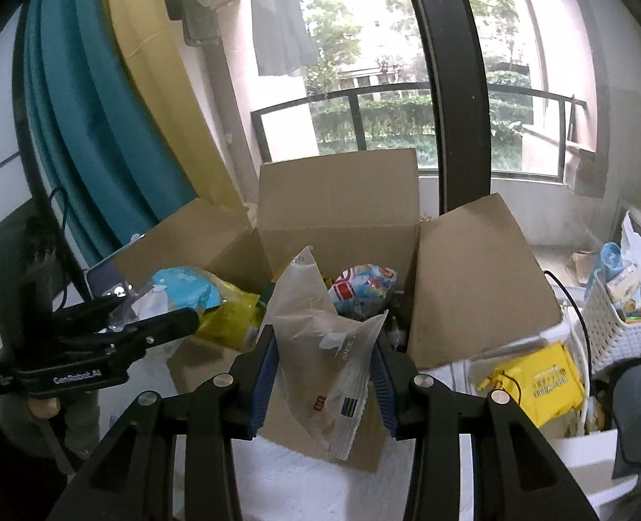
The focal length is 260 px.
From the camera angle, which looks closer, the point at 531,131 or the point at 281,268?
the point at 281,268

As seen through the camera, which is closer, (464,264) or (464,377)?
(464,264)

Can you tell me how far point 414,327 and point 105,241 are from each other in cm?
69.0

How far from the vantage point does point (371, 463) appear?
0.180 metres

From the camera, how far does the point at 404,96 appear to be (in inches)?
54.15

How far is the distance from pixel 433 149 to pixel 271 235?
155.4cm

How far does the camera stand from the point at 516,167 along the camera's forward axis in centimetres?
140.5

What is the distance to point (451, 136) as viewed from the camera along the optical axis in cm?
27.3

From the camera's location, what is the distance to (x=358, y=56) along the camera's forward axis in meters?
1.274

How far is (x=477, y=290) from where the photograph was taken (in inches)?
6.90

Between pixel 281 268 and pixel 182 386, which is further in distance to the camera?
pixel 281 268

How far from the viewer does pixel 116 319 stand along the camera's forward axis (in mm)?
163

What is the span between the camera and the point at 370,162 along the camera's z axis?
14.00 inches

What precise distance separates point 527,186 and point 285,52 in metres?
1.646

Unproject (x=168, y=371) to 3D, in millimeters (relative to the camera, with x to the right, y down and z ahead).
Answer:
(-246, 179, 349)

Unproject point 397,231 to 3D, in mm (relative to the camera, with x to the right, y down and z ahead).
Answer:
(104, -39, 348)

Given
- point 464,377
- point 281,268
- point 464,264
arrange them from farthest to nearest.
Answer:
point 281,268 > point 464,377 > point 464,264

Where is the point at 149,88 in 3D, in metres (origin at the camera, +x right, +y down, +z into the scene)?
(-0.248, -0.249, 0.262)

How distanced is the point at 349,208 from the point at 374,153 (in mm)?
89

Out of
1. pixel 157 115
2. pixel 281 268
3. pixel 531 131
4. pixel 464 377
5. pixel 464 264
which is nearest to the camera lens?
pixel 464 264

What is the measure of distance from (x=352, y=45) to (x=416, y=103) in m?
0.552

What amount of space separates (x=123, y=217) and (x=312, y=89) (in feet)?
5.051

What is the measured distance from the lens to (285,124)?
1.713 m
